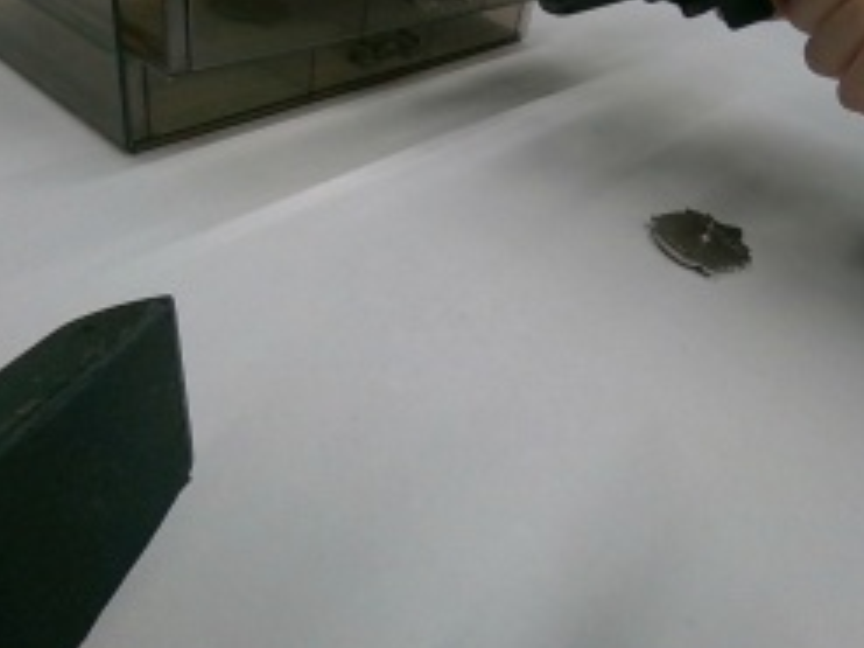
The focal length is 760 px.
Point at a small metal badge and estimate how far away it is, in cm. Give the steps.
Pixel: (704, 246)
Endpoints: (651, 221), (747, 262)
Size in the image = √((747 - 651)² + (262 - 221)²) = 104 px
Actual size ≈ 3.8 cm
Distance from the camera = focal length · actual size / size in the image = 760 · 3.8 / 104 = 27.8 cm
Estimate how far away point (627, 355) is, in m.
0.225
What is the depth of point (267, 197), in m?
0.254
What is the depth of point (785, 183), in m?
0.339
